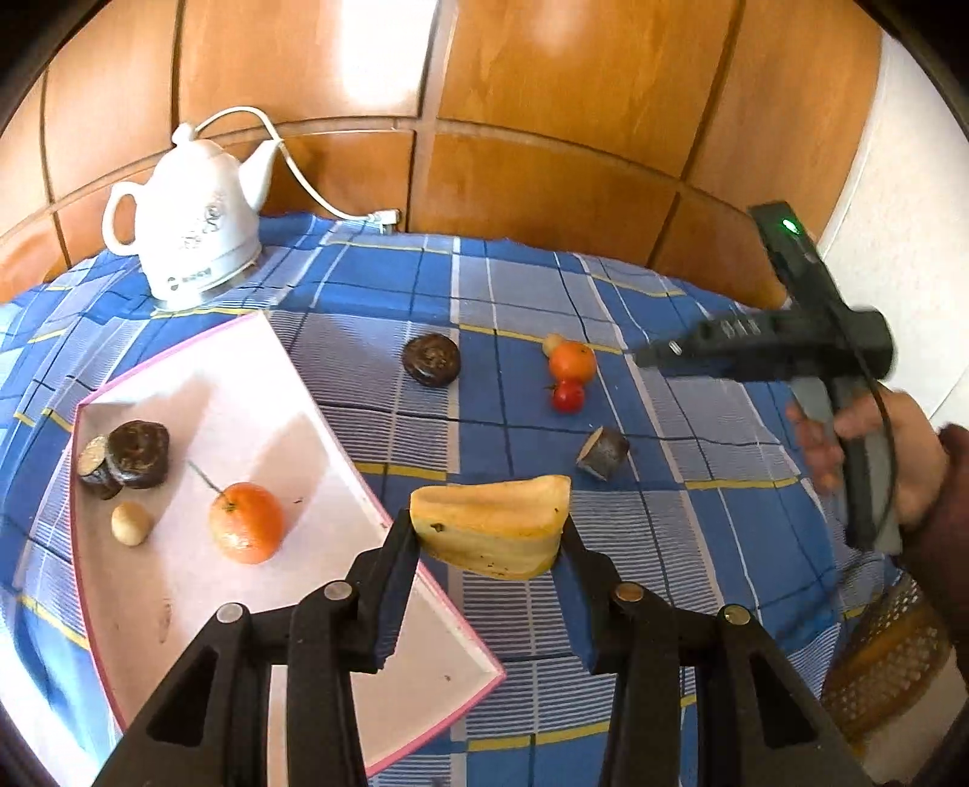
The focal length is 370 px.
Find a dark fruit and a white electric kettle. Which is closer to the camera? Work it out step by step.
Dark fruit: at (432, 359), depth ≈ 26.3 cm
White electric kettle: at (197, 214), depth ≈ 23.5 cm
Compare the depths: 23.5 < 26.3
Closer to the camera: white electric kettle
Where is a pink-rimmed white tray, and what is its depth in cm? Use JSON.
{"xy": [230, 397], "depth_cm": 22.5}
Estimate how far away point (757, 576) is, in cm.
20.6
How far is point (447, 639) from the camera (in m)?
0.157
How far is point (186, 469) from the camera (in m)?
0.183
